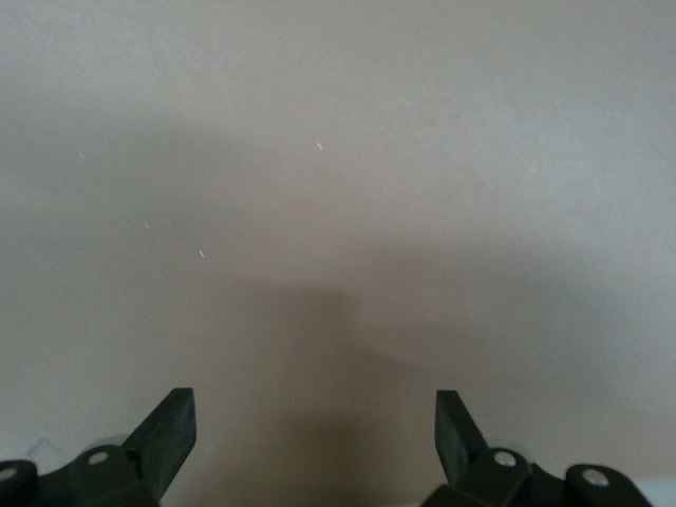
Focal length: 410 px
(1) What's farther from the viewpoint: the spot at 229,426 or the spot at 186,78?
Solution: The spot at 229,426.
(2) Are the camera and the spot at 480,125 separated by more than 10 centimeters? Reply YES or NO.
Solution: YES.
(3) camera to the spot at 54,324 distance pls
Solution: Roughly 25.5 centimeters.
